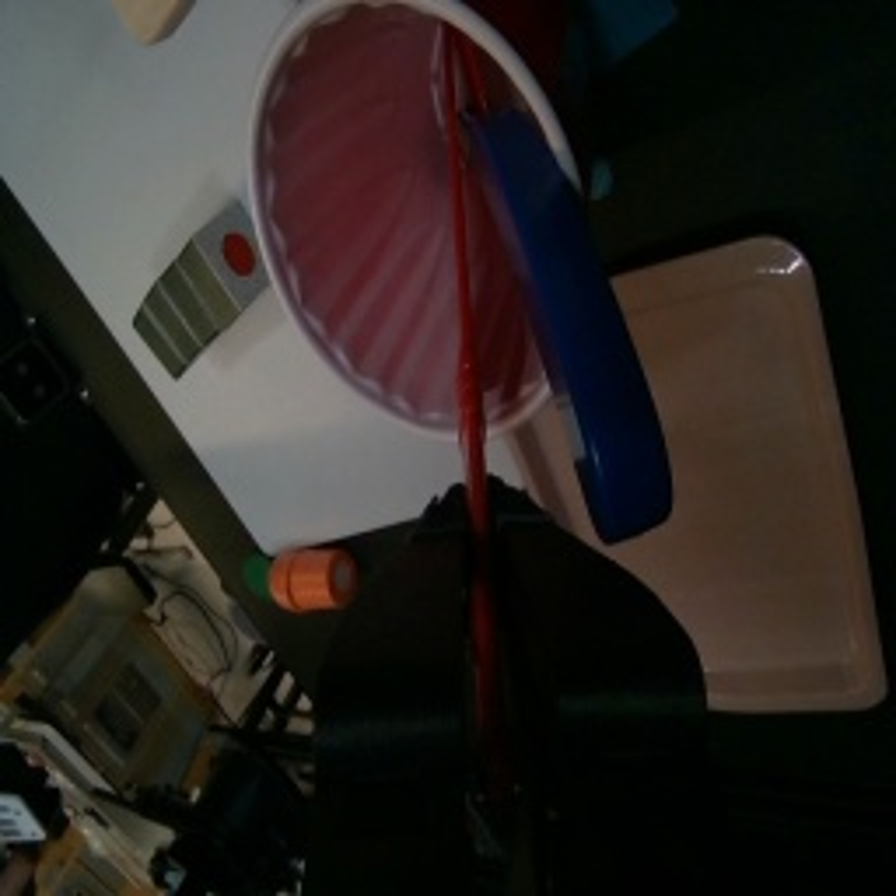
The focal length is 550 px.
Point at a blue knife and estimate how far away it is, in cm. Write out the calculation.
Location: (579, 316)
Edges: (541, 332), (618, 308)
Apparent size = sqrt((618 - 541)^2 + (332 - 308)^2) = 81 px
Real size: about 1.6 cm
Distance from the camera = focal length * real size / apparent size = 550 * 1.6 / 81 = 10.9 cm
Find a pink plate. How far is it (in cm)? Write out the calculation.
Location: (754, 456)
Edges: (641, 272), (731, 707)
Apparent size = sqrt((731 - 641)^2 + (707 - 272)^2) = 444 px
Real size: about 21.7 cm
Distance from the camera = focal length * real size / apparent size = 550 * 21.7 / 444 = 26.9 cm
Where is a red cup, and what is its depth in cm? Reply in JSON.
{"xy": [351, 211], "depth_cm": 19.8}
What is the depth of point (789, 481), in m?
0.254
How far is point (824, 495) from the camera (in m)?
0.250
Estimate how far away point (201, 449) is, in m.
0.458
